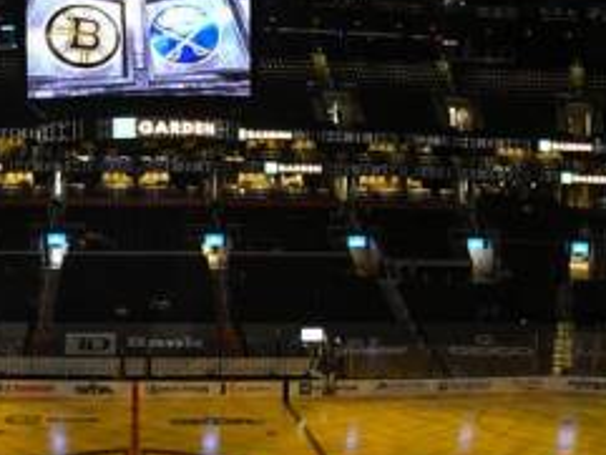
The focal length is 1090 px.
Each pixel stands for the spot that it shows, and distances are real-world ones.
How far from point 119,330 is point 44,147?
61.5ft

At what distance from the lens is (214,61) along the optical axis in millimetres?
39125

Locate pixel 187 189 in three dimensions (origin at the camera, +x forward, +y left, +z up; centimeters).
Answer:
(6182, 669, 213)

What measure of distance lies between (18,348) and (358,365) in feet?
45.7

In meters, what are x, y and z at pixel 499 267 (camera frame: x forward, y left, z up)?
(56.78, -9.57, -2.10)

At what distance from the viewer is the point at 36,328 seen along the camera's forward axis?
1797 inches

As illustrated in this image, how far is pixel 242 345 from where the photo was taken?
45.6 meters

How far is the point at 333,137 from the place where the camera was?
64.4m

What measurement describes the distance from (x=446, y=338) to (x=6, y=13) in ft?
113

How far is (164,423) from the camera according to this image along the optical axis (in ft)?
123

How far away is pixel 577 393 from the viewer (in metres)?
44.8

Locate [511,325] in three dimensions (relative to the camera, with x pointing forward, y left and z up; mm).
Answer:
(47695, -8578, -4202)

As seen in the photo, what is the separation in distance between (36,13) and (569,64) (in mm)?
42704

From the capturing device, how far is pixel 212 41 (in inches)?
1539

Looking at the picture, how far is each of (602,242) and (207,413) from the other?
27.9m

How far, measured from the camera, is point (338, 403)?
42.2 m

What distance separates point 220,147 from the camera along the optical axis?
203ft
